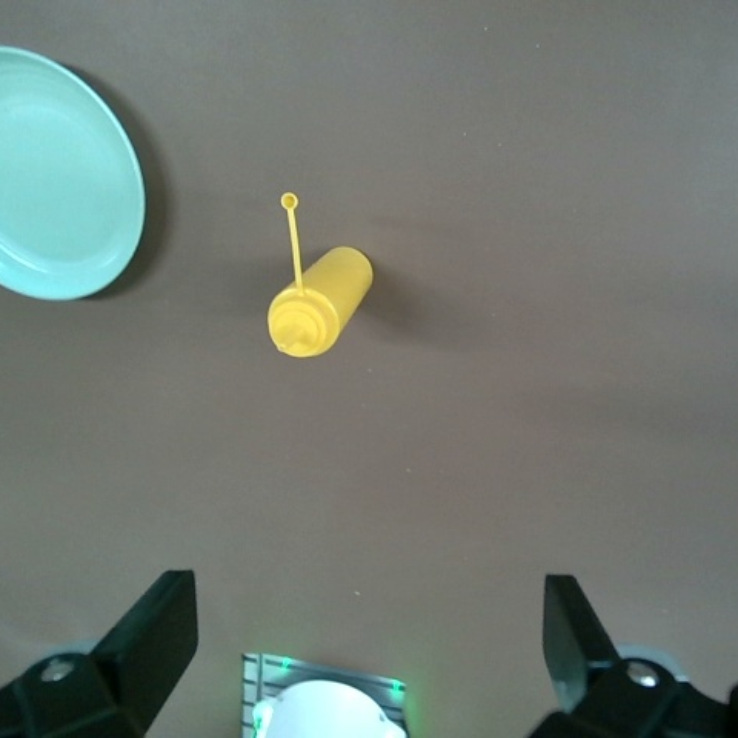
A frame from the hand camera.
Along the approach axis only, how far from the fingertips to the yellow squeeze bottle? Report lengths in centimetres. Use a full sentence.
Depth-wise, along the approach, the yellow squeeze bottle lies in front of the fingers by 22.3 cm.
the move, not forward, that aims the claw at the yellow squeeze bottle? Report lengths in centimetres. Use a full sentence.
The horizontal and vertical correction to target the yellow squeeze bottle is 5.1 cm left and 7.4 cm up.
